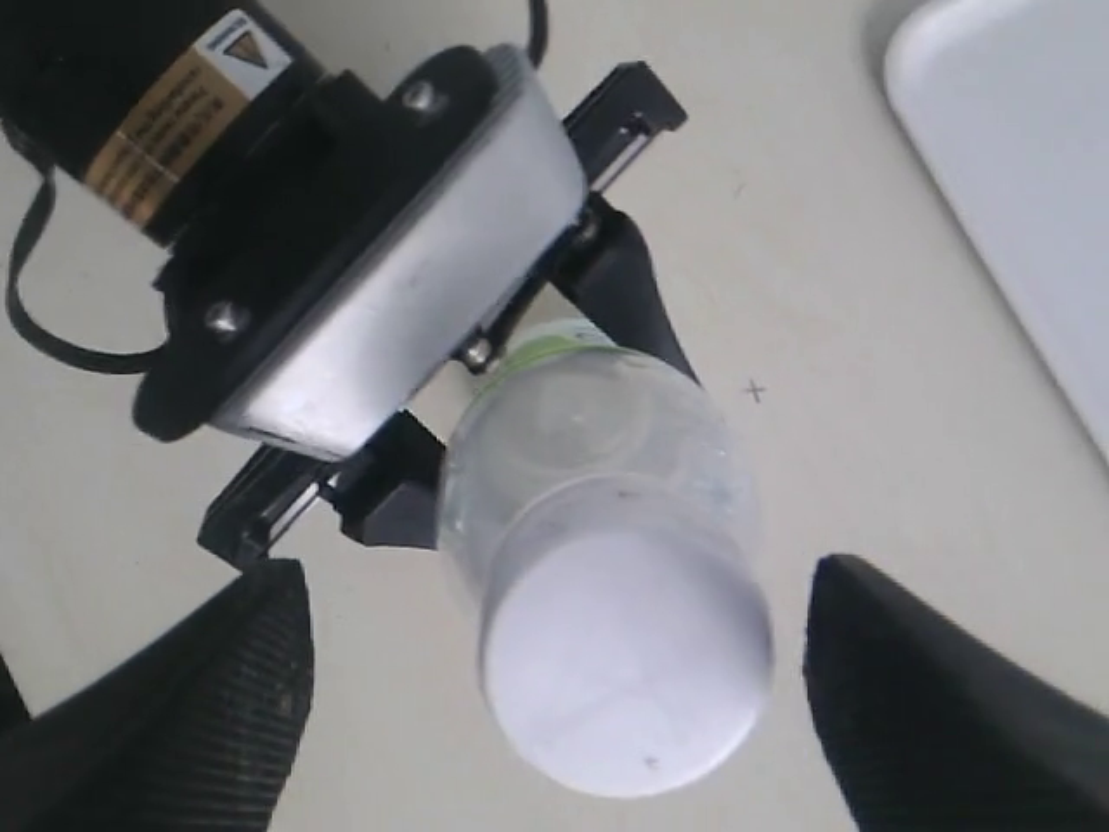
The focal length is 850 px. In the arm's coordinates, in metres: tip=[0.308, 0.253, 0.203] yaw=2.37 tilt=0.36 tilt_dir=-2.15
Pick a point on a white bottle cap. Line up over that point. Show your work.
White bottle cap: pixel (629, 654)
Where the gripper would land: (563, 622)
Error right in the picture ≈ 0.008 m
Error up in the picture ≈ -0.003 m
Picture right, in the arm's axes = (cos(yaw), sin(yaw)) = (cos(2.37), sin(2.37)) = (-0.717, 0.697)
Picture up, in the arm's axes = (-sin(yaw), cos(yaw)) = (-0.697, -0.717)
Move = error right · picture right + error up · picture up = 0.008 · (-0.717, 0.697) + (-0.003) · (-0.697, -0.717) = (-0.004, 0.008) m
Target = tip + move = (0.308, 0.253) + (-0.004, 0.008) = (0.304, 0.261) m
Length of the move = √((-0.004)² + 0.008²) = 0.009 m
Lined up before moving (within 0.02 m)? 0.009 < 0.02, so yes
